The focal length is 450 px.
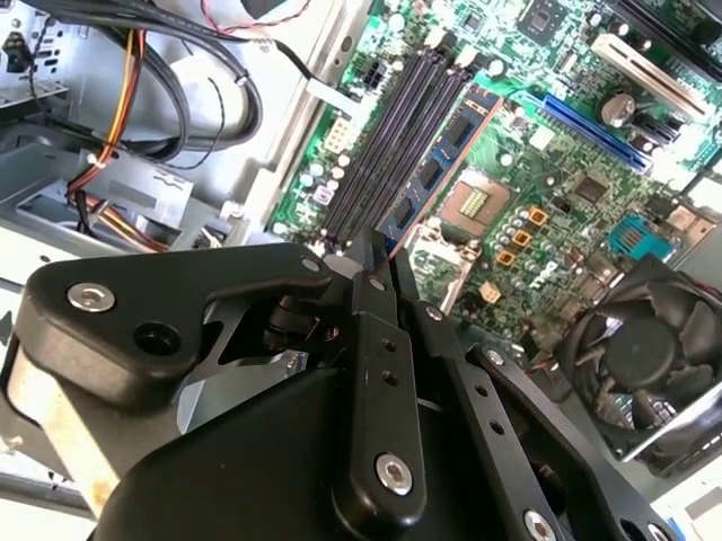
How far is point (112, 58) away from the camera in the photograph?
0.882 ft

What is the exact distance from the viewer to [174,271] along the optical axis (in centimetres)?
8.3

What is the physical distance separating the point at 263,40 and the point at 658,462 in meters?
0.321

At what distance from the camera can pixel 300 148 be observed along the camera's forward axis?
0.975ft

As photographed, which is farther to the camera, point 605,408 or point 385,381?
point 605,408

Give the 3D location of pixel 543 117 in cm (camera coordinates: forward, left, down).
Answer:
(28.2, -11.7, -9.7)

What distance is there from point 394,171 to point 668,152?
185mm

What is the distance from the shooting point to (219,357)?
0.099m

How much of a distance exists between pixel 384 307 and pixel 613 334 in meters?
0.229

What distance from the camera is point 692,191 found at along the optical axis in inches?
12.08

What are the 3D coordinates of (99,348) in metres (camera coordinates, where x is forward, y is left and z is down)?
(0.062, 0.036, 0.011)

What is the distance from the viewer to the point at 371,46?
259 mm

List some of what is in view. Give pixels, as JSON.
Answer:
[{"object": "ram", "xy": [434, 170]}]

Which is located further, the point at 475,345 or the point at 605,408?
the point at 605,408

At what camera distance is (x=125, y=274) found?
0.248 ft

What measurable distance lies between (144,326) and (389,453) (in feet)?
0.138

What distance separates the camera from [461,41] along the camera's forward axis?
0.847ft

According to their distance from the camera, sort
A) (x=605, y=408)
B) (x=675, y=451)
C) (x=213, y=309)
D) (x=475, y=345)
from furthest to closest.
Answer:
(x=605, y=408) → (x=675, y=451) → (x=475, y=345) → (x=213, y=309)
